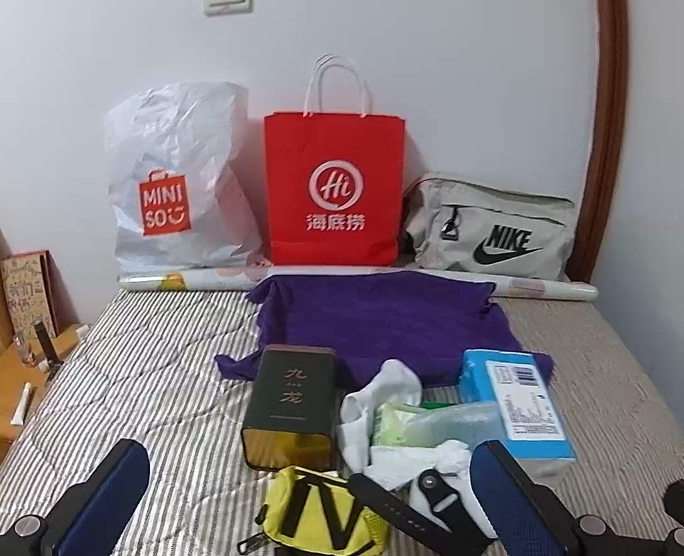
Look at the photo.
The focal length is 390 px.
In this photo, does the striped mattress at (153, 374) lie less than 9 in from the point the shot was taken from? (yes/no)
No
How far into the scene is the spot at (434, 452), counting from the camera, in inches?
11.7 in
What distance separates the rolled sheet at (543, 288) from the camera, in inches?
25.4 in
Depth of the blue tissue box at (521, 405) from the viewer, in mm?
337 mm
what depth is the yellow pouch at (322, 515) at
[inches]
10.8 in
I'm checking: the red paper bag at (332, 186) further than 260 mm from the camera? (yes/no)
Yes
